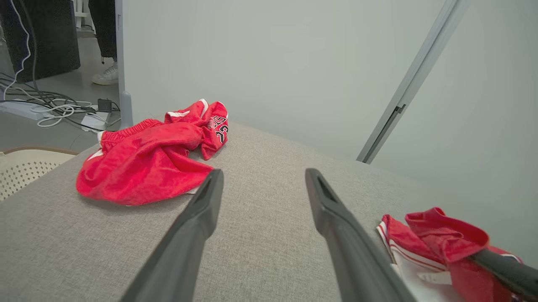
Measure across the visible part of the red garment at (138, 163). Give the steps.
Actual span ≈ 21.3 cm
Opposite edges: (76, 184), (226, 135)
Span in the image = sqrt((226 - 76)^2 + (184 - 135)^2) = 158 px
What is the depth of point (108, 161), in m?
0.242
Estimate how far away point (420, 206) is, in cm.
38.9
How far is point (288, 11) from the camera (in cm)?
63.0
